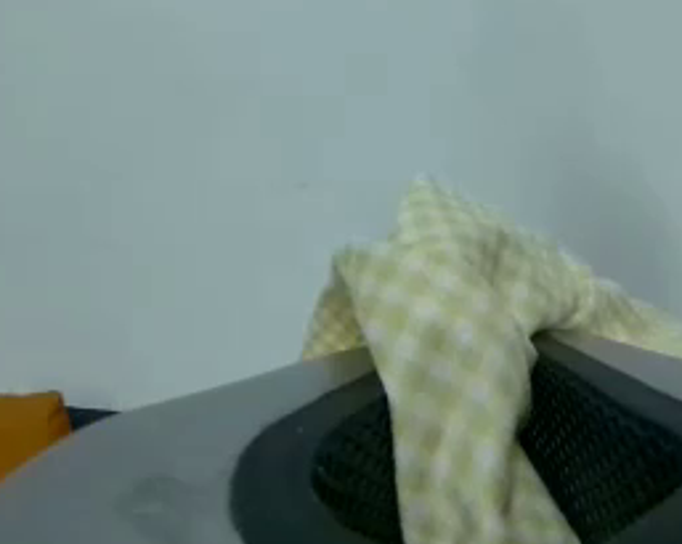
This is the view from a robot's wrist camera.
[request] How far is the surface at column 404, row 94 from where the picture was taken? Use a full sentence.
[reply] The distance from the camera to the surface at column 404, row 94 is 56.0 cm.
[request] The surface at column 277, row 216 to the surface at column 120, row 290, how far? Use a full sentence.
[reply] The segment joining the surface at column 277, row 216 and the surface at column 120, row 290 has a length of 29.0 cm.
[request] camera to the surface at column 632, row 224 distance pls
Use a full sentence.
[reply] The distance between the lens and the surface at column 632, row 224 is 56.7 cm.
